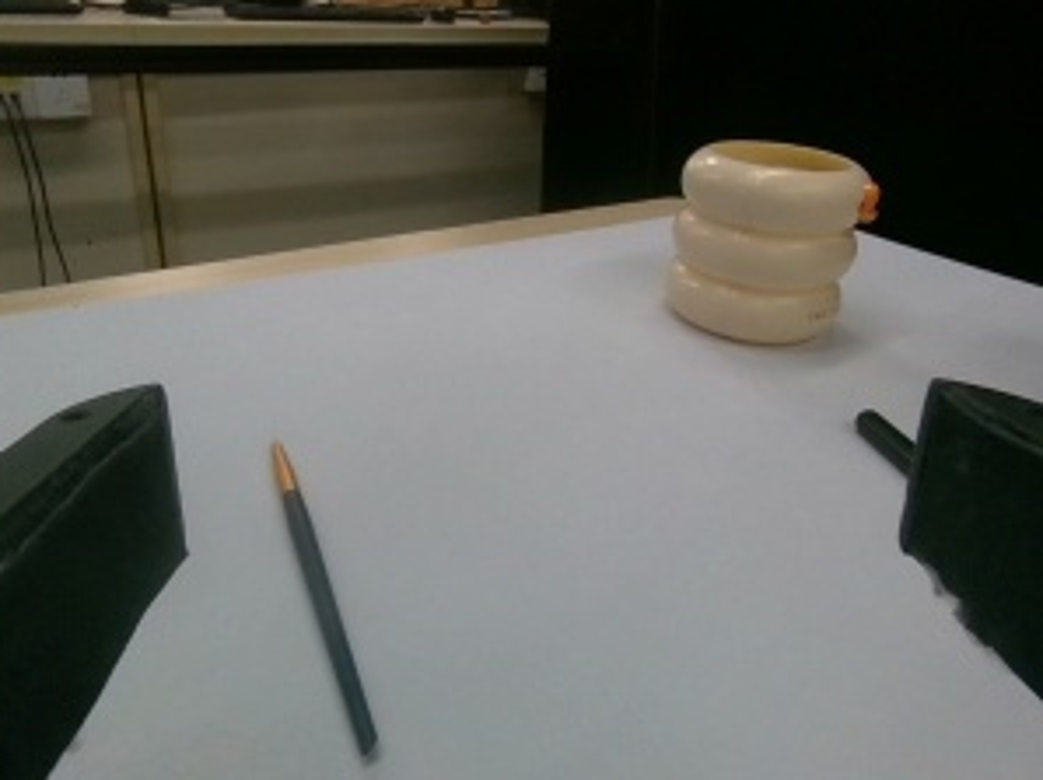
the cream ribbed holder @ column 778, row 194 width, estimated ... 9.8 cm.
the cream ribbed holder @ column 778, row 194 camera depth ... 39.3 cm.
